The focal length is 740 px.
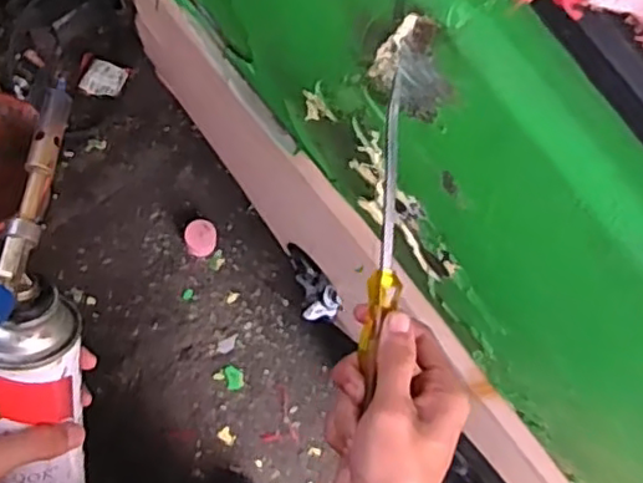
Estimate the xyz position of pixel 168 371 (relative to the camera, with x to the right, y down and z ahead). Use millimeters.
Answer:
(-296, 249, 1382)

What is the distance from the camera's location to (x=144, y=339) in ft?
4.541

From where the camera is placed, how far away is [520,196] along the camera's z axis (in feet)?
1.518

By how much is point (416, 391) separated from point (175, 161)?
3.683 ft

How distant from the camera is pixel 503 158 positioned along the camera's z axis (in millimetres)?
452

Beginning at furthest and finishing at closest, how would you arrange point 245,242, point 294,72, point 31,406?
point 245,242 → point 294,72 → point 31,406

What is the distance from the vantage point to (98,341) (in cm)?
138.6

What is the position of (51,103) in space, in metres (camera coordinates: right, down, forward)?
(-0.158, -0.081, 0.412)

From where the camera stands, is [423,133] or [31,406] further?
[423,133]

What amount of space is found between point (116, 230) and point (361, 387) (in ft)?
3.522

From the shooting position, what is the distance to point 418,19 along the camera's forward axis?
0.422 metres

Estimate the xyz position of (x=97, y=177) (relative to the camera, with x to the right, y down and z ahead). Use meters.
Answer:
(-0.455, -0.130, 1.441)

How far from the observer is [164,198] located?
4.802 feet

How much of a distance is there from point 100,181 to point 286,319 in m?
0.465

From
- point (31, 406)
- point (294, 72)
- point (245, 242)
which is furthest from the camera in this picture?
point (245, 242)

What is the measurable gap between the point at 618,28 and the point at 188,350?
116.9 centimetres

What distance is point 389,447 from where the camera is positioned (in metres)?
0.417

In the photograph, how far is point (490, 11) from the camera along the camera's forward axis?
39.6cm

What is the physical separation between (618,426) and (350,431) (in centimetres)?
22.9

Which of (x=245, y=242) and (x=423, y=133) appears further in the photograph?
(x=245, y=242)

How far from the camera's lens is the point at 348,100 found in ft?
1.781
